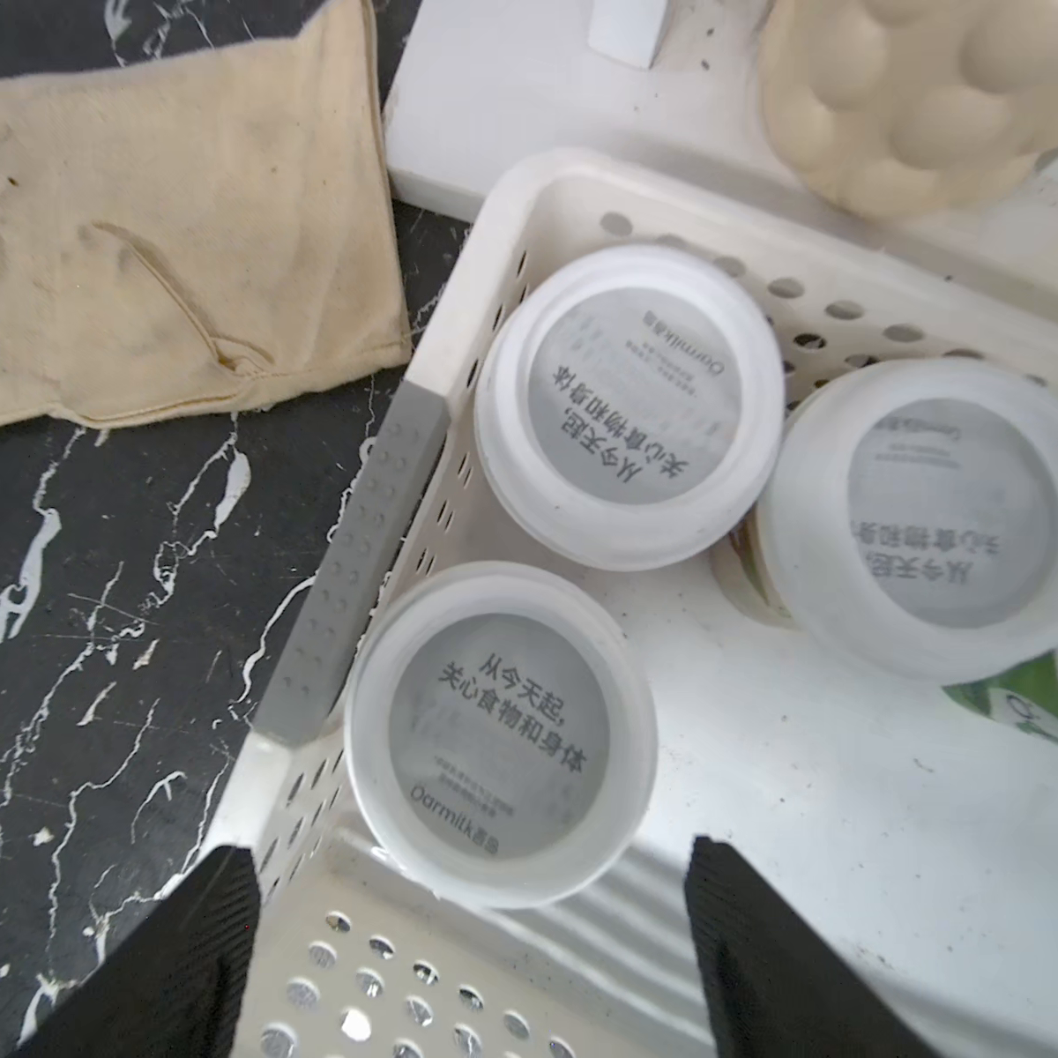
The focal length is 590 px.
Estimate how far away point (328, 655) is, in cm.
12.8
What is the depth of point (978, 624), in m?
0.130
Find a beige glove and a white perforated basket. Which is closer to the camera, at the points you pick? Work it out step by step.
Beige glove: pixel (107, 248), depth ≈ 22.3 cm
White perforated basket: pixel (1047, 923), depth ≈ 19.0 cm
Compare the depths: 19.0 < 22.3
Closer: white perforated basket
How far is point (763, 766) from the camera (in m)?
0.199
